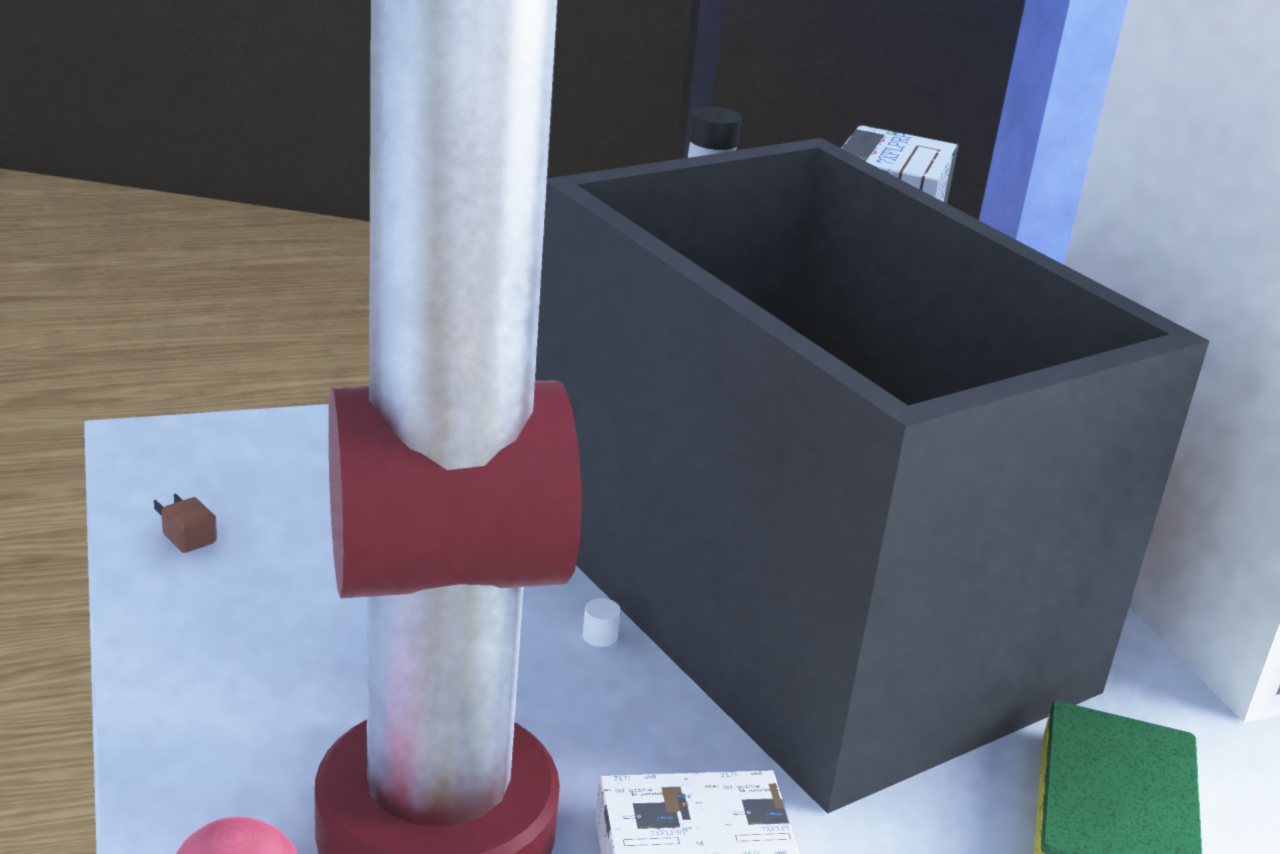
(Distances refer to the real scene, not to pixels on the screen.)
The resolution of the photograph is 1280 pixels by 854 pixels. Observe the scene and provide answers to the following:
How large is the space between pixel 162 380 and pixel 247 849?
2.37m

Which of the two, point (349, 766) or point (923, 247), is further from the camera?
point (923, 247)

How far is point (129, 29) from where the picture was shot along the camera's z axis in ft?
11.38

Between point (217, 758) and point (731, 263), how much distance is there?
42.0 cm

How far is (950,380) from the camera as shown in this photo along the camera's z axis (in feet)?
2.99

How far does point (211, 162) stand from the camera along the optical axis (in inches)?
141.46

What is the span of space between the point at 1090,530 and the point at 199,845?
0.45 m

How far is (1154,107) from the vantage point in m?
0.89

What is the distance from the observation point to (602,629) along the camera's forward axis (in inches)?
34.23

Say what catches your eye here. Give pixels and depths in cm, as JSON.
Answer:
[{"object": "charger", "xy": [187, 523], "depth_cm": 90.7}]

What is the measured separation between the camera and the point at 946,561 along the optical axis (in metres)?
0.73

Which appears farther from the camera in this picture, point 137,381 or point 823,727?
point 137,381

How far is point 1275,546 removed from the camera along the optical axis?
0.83 metres

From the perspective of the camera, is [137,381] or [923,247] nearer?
[923,247]

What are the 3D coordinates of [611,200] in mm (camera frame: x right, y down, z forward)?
(-16, -128, 894)

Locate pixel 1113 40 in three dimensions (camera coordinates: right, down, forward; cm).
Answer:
(54.5, -44.5, 182.2)

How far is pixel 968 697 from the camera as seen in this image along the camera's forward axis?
2.628 feet

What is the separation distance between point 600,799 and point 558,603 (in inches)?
7.19
